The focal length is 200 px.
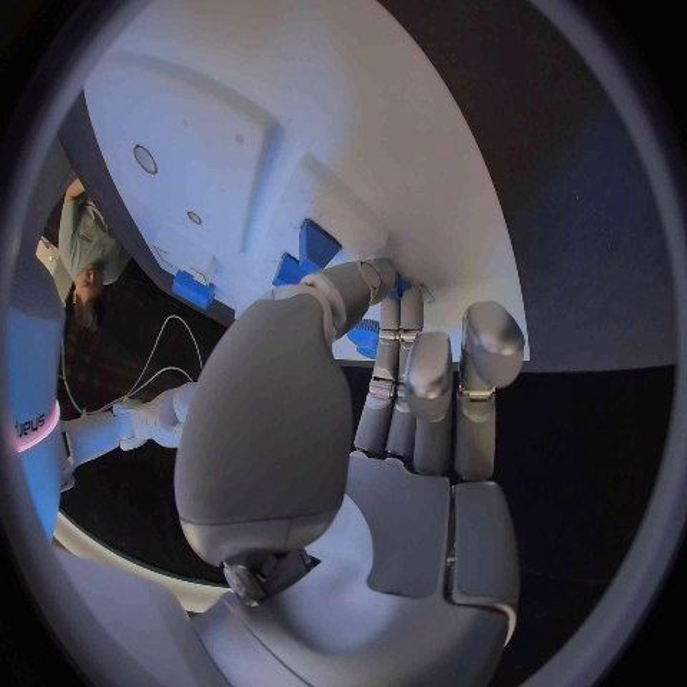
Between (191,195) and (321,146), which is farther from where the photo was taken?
(191,195)

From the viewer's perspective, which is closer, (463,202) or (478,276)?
(463,202)

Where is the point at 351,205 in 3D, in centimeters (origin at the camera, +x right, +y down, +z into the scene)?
(0.2, -5.0, 7.9)

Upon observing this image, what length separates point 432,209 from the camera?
0.074 meters

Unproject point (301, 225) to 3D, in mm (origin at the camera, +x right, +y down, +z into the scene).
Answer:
(-24, -50, 95)

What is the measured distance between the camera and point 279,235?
0.346ft

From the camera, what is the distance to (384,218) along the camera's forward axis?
0.087m

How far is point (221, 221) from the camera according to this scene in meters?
0.105

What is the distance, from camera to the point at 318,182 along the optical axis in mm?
70

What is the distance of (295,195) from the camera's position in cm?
7.8

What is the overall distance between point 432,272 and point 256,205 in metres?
0.110

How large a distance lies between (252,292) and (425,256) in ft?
0.646

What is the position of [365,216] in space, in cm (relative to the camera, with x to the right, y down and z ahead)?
(0.9, -4.8, 8.4)

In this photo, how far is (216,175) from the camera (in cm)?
7.2

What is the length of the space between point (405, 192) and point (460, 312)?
0.085 metres

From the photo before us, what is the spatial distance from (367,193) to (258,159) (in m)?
0.050

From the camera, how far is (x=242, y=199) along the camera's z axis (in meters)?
0.085

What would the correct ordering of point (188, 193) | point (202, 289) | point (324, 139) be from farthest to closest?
1. point (202, 289)
2. point (188, 193)
3. point (324, 139)

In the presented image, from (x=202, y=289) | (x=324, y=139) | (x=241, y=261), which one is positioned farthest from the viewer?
(x=202, y=289)

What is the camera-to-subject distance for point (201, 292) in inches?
8.71

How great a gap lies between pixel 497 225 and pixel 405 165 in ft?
0.155

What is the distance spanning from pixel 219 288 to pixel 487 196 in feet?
1.000

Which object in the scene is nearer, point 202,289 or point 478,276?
point 478,276
